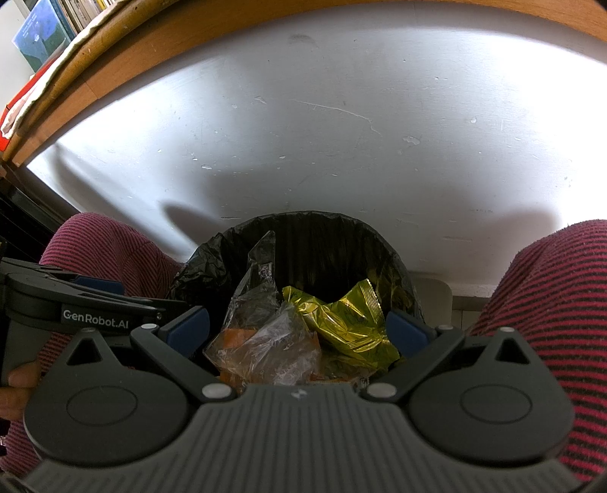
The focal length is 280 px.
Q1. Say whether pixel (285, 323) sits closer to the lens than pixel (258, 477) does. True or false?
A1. False.

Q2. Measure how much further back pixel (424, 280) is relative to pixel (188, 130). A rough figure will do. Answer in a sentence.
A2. Depth-wise, pixel (424, 280) exceeds pixel (188, 130) by 7 inches.

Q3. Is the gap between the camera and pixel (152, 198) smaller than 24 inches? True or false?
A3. True.

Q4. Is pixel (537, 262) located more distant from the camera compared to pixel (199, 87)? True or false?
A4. False.

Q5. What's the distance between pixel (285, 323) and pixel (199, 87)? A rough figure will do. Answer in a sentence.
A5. Taking depth into account, pixel (285, 323) and pixel (199, 87) are 10 inches apart.

